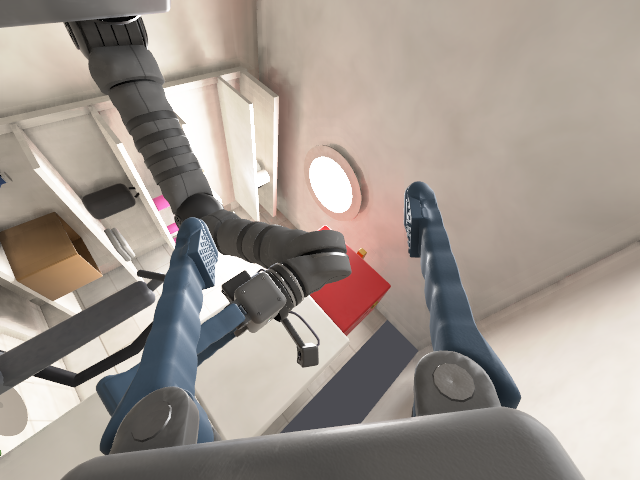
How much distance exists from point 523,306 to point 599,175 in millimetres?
813

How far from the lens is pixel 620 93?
1.005 metres

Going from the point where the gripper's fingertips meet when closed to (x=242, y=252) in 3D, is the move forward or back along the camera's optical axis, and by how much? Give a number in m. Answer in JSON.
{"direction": "forward", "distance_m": 0.281}

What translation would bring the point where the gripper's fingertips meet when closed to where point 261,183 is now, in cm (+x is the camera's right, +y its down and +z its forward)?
(-59.4, -57.0, 257.8)

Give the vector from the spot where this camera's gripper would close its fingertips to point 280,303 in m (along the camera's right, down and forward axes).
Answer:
(-0.036, 0.084, 0.126)

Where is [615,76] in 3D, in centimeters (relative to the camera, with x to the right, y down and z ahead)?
(109.9, -60.8, 99.4)

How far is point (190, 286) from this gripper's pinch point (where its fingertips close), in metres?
0.080

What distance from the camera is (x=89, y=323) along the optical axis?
1350 millimetres

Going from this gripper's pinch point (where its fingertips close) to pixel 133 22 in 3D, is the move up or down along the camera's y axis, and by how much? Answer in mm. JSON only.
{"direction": "up", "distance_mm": 360}

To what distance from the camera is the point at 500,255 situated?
167.8 centimetres

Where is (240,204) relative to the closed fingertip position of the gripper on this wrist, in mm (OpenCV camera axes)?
(-988, -432, 3173)

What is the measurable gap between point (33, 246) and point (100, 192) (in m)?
0.550

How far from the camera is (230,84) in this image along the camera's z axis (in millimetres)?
2331

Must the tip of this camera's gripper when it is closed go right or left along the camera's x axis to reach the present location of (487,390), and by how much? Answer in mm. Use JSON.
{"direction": "right", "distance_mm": 48}

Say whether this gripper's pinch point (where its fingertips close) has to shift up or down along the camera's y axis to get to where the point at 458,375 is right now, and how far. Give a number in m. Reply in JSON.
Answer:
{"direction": "down", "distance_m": 0.046}

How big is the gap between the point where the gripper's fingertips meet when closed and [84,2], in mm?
478

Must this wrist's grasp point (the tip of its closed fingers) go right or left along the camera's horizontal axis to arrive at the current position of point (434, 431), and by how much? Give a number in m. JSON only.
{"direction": "right", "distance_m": 0.030}

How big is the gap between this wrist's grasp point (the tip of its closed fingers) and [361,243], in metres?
2.565

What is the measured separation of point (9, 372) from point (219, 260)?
6.646 ft

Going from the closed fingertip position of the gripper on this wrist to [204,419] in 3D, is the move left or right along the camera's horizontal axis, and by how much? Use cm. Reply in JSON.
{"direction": "left", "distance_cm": 2.5}
